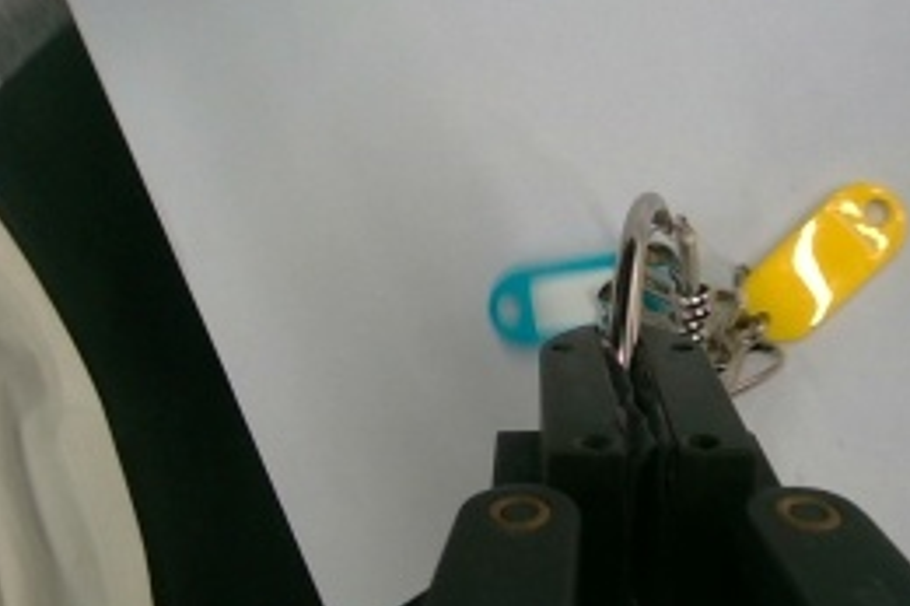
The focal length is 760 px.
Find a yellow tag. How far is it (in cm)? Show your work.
Location: (838, 250)
Opposite edges: (768, 314), (898, 196)
Apparent size = sqrt((898 - 768)**2 + (314 - 196)**2) = 176 px
True size ~ 4.4 cm
Depth = focal length * true size / apparent size = 760 * 4.4 / 176 = 19.0 cm
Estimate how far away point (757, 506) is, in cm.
7.4
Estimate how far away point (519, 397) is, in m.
0.21
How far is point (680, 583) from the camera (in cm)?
8.3
